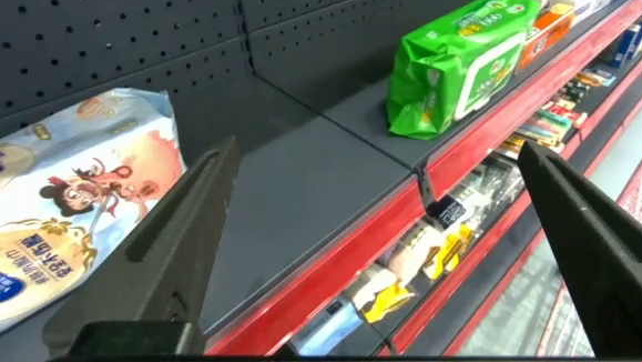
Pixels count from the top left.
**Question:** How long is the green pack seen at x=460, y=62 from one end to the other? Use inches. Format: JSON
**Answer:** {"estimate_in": 8.3}

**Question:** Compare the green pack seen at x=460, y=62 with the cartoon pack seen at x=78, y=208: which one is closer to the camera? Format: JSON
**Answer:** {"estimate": "cartoon pack"}

